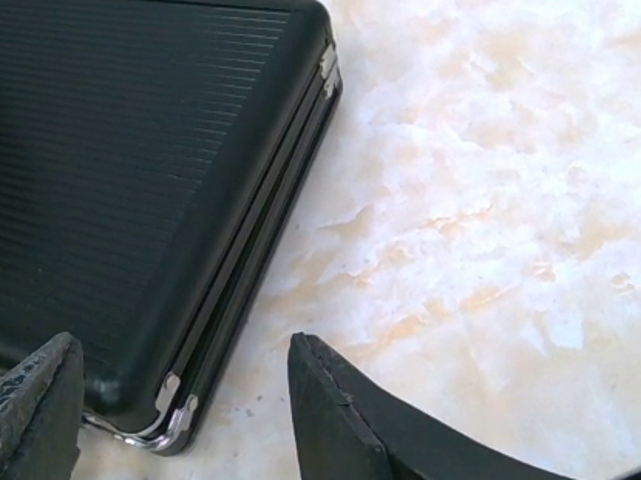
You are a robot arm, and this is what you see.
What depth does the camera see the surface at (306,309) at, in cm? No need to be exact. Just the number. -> 31
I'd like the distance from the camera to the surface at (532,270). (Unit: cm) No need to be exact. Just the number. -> 30
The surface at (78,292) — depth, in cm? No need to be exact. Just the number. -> 24
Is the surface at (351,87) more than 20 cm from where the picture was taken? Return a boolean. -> true
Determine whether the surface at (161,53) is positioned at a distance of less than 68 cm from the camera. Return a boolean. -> true
